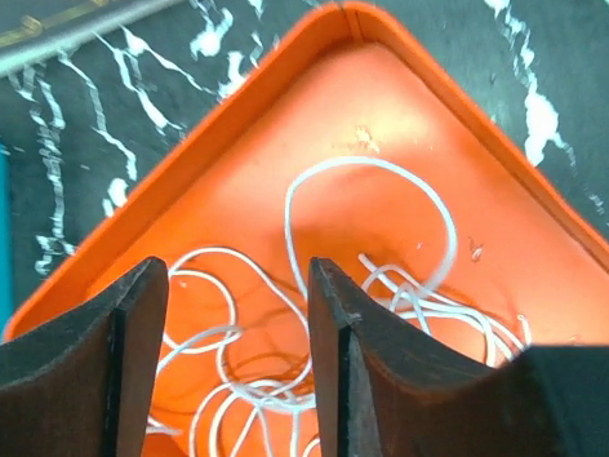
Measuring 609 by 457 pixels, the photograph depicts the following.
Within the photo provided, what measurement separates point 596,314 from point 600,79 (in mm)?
87

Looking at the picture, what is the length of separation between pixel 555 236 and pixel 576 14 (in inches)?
3.27

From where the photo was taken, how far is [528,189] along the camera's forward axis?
0.214m

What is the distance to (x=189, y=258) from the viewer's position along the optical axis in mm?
241

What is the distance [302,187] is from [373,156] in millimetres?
31

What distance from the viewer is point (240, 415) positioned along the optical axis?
0.803 feet

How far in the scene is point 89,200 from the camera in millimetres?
250

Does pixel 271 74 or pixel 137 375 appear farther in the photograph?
pixel 271 74

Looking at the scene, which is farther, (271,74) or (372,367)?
(271,74)

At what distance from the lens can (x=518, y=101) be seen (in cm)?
21.8

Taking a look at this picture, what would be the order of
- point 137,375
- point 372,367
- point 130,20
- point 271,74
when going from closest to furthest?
1. point 372,367
2. point 137,375
3. point 271,74
4. point 130,20

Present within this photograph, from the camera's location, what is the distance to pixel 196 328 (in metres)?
0.244

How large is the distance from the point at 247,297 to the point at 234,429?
59 millimetres

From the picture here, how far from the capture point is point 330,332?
0.106m

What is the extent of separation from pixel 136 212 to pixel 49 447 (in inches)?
5.51

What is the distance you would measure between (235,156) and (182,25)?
0.062 m

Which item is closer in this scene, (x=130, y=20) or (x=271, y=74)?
(x=271, y=74)

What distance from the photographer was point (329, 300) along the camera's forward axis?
0.111m

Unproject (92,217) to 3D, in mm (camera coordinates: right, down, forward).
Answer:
(-98, -5, 250)

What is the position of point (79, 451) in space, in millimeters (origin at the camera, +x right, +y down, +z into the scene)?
(-32, 32, 78)

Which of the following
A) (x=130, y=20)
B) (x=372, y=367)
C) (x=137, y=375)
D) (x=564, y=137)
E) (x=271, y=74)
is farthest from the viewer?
(x=130, y=20)

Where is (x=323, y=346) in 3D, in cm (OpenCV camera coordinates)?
(0.4, 2.5, 12.0)

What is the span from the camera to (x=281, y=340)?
0.780ft
